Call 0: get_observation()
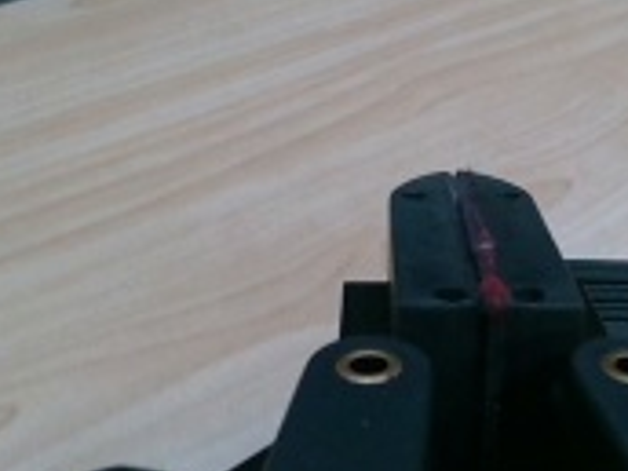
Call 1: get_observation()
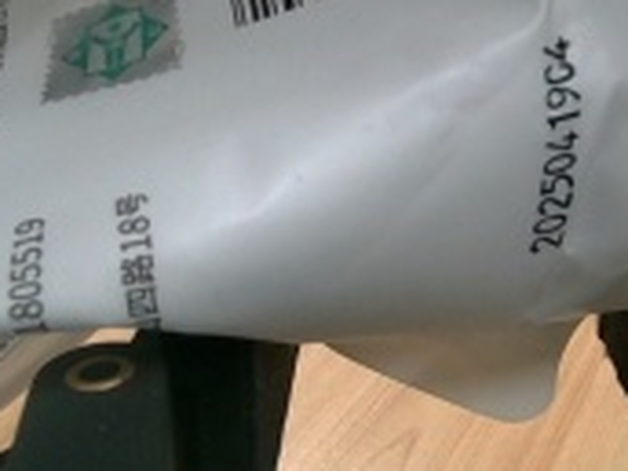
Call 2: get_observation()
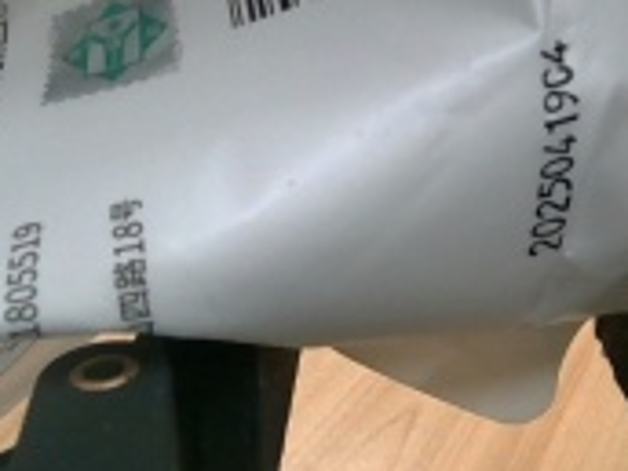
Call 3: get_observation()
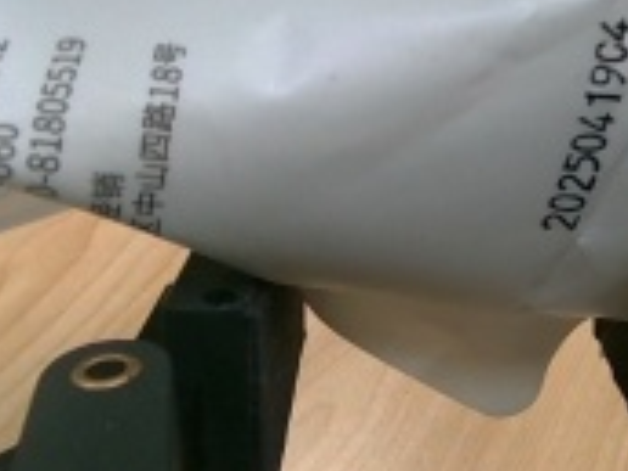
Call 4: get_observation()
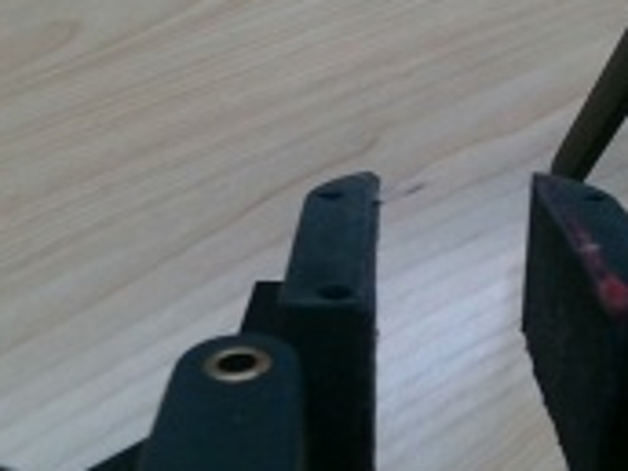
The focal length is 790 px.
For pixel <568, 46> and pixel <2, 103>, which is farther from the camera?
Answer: Pixel <568, 46>
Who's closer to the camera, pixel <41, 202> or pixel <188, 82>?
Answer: Pixel <41, 202>
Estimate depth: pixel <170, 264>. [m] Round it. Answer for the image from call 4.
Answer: Approximately 0.19 meters
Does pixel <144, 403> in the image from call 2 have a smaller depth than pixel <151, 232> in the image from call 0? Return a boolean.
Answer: True
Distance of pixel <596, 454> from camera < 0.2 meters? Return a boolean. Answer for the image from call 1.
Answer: False
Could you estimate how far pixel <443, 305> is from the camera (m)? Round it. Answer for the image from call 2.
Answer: Approximately 0.07 meters
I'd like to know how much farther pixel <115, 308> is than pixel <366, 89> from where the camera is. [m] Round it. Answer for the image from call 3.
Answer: Approximately 0.19 meters
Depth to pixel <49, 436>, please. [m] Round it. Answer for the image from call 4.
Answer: Approximately 0.16 meters
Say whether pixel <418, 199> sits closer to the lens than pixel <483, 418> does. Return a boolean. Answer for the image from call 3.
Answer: True
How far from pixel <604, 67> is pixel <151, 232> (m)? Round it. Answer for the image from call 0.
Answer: Approximately 0.16 meters
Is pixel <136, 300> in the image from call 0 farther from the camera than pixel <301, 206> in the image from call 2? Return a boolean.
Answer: True
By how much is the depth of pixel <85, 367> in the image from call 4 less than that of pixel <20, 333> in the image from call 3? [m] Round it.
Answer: 0.07 meters
